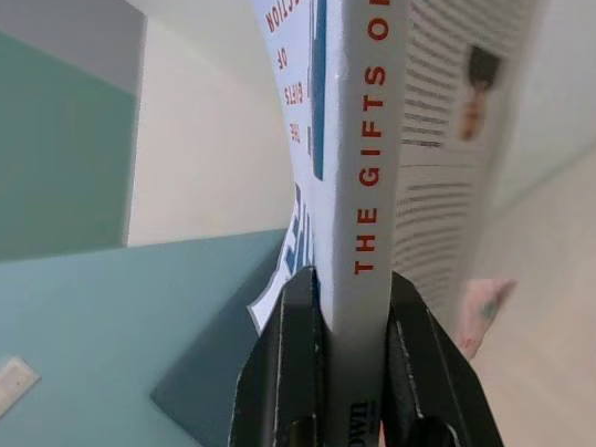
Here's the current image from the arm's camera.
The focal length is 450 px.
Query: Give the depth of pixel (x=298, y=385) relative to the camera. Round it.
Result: Approximately 7 centimeters.
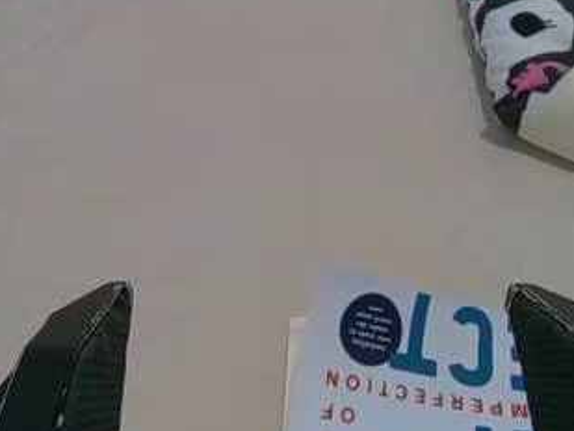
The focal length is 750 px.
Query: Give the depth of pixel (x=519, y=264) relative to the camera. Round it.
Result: Approximately 45 centimeters.
